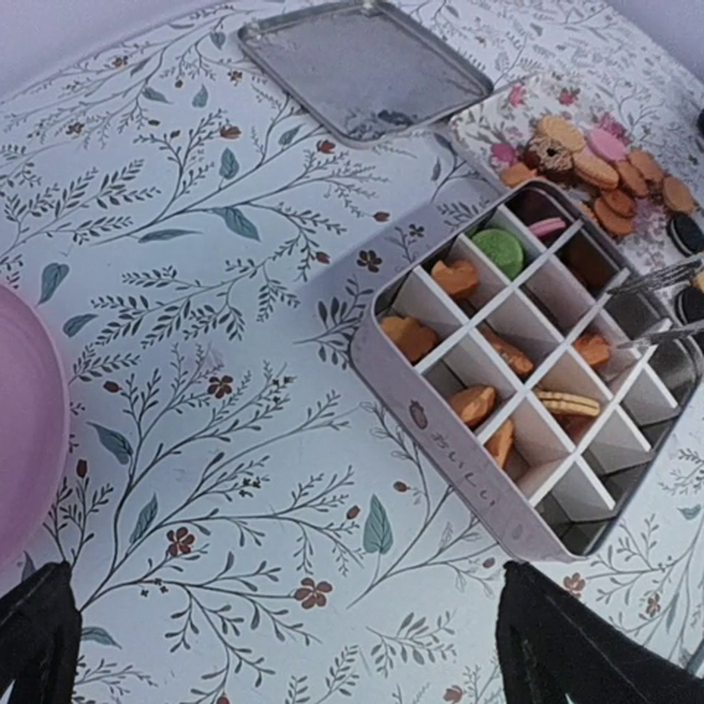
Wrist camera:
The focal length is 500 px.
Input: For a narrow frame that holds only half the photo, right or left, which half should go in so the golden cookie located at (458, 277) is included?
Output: right
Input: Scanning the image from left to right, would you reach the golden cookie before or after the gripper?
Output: after
